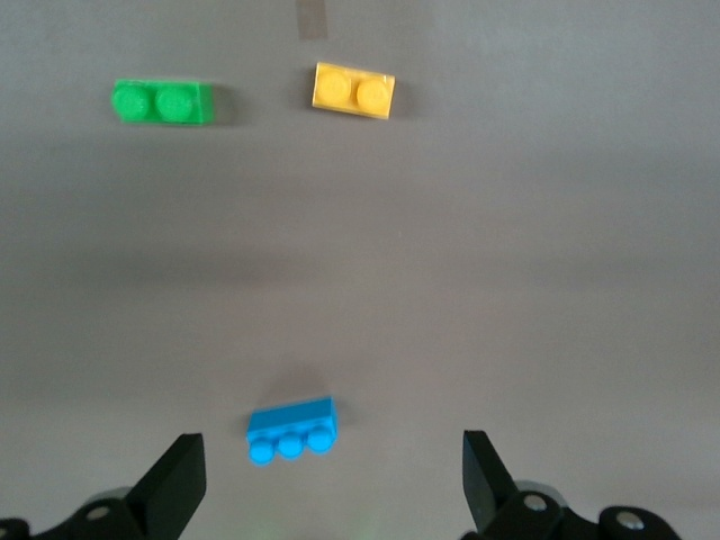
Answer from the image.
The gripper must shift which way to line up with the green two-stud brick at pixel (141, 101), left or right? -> That's left.
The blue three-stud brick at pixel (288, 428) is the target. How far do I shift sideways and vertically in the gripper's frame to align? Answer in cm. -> The gripper should go 7.1 centimetres left and 12.9 centimetres down.
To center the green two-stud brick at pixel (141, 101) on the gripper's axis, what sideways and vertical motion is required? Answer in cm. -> In gripper coordinates, pointing the fingers straight at the green two-stud brick at pixel (141, 101) calls for a shift of 15.6 centimetres left and 17.7 centimetres up.
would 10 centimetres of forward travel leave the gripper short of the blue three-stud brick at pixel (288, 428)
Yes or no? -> yes
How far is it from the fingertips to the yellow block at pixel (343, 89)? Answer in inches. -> Around 10.4 inches, I'd say.
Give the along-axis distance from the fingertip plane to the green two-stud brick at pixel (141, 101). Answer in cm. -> 17.5 centimetres along the approach axis.
